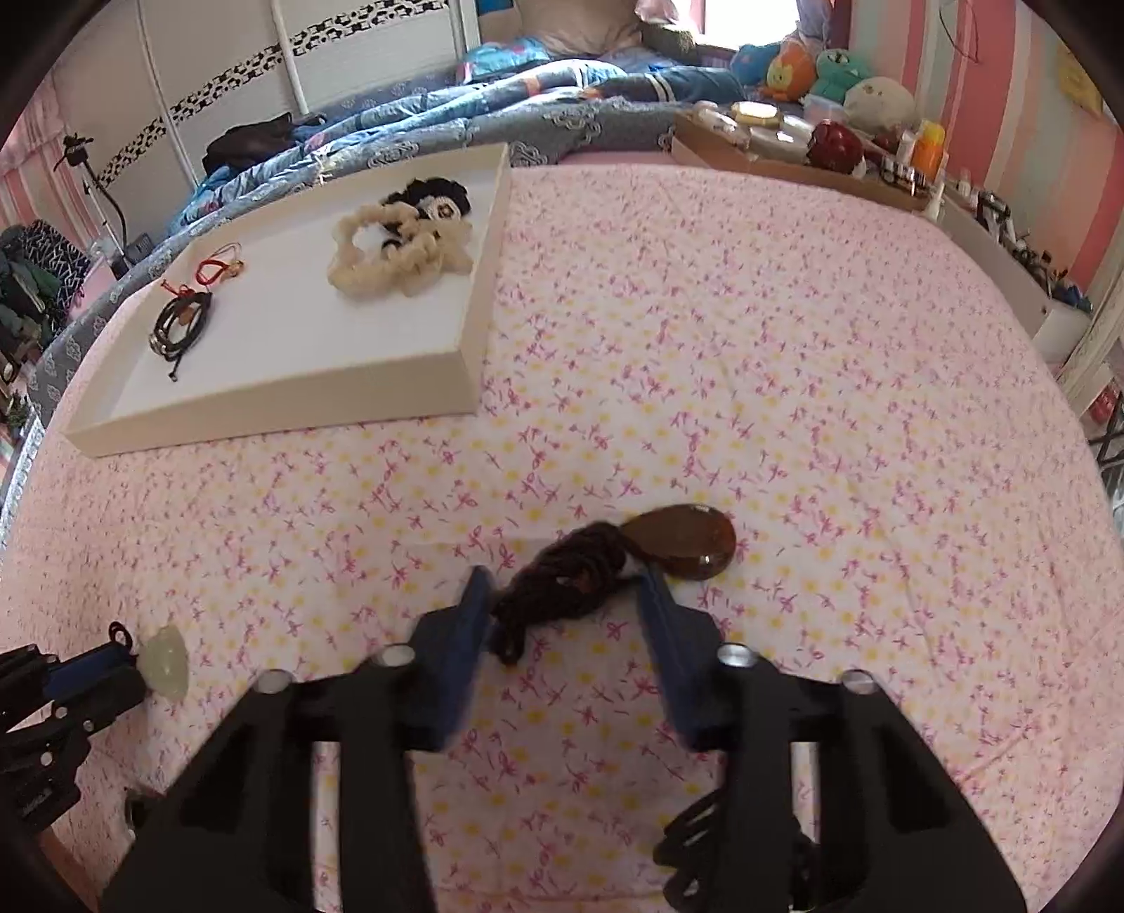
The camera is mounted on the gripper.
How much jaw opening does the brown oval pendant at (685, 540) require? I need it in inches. Probably around 0.9 in.
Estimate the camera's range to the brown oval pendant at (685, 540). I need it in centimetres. Roughly 12.5 cm from the viewpoint.
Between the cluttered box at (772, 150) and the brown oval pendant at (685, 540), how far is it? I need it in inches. They're about 18.9 in apart.
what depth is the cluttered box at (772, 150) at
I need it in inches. About 13.9 in.
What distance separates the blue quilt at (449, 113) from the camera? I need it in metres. It's 0.870 m away.
